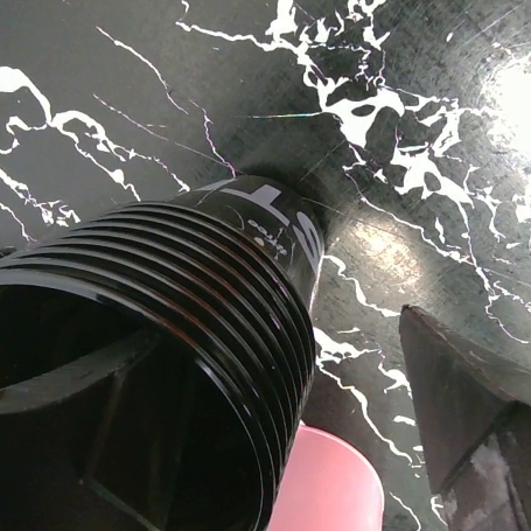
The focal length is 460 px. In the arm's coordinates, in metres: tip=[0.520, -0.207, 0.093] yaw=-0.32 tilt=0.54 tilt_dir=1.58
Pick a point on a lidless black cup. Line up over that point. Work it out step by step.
Lidless black cup: pixel (211, 267)
Spot straight below the gripper: (302, 314)
Gap right in the picture ≈ -0.014 m
Gap up in the picture ≈ 0.030 m
Picture right, in the arm's axes = (cos(yaw), sin(yaw)) = (cos(-0.32), sin(-0.32)) = (0.949, -0.315)
Picture up, in the arm's axes = (-sin(yaw), cos(yaw)) = (0.315, 0.949)
Move = gap right × picture right + gap up × picture up = -0.014 × (0.949, -0.315) + 0.030 × (0.315, 0.949) = (-0.004, 0.033) m
New position = tip + move = (0.520, -0.207) + (-0.004, 0.033) = (0.516, -0.174) m
Length of the move = √((-0.004)² + 0.033²) = 0.033 m
Lined up before moving (within 0.02 m)? 0.033 ≥ 0.02, so no
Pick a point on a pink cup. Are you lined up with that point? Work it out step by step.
Pink cup: pixel (332, 487)
Spot straight below the gripper: (302, 314)
Gap right in the picture ≈ 0.006 m
Gap up in the picture ≈ -0.130 m
Picture right, in the arm's axes = (cos(yaw), sin(yaw)) = (cos(-0.32), sin(-0.32)) = (0.949, -0.315)
Picture up, in the arm's axes = (-sin(yaw), cos(yaw)) = (0.315, 0.949)
Move = gap right × picture right + gap up × picture up = 0.006 × (0.949, -0.315) + (-0.130) × (0.315, 0.949) = (-0.035, -0.125) m
New position = tip + move = (0.520, -0.207) + (-0.035, -0.125) = (0.485, -0.332) m
Length of the move = √((-0.035)² + (-0.125)²) = 0.130 m
Lined up (within 0.02 m)? 0.130 ≥ 0.02, so no
